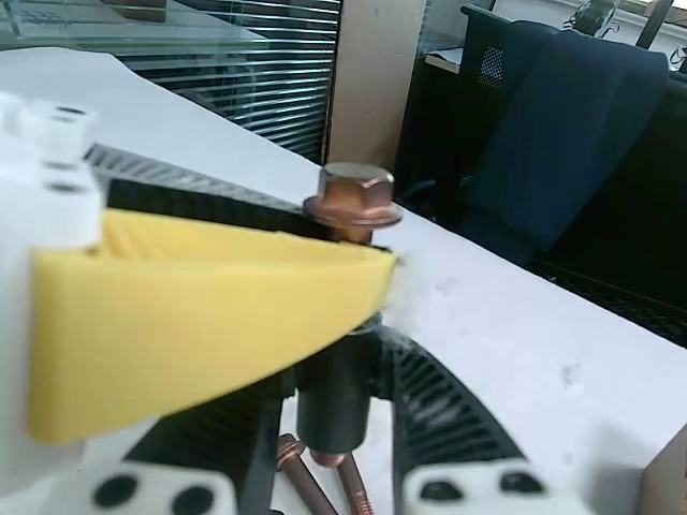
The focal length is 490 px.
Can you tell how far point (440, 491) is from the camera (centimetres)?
7.4 centimeters

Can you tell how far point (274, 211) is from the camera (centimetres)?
9.8 centimeters

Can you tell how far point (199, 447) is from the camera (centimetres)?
8.4 centimeters

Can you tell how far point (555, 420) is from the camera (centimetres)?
28.2 centimeters

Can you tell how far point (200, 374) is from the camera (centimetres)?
6.6 centimeters

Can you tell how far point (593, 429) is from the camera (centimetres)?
28.2 centimeters

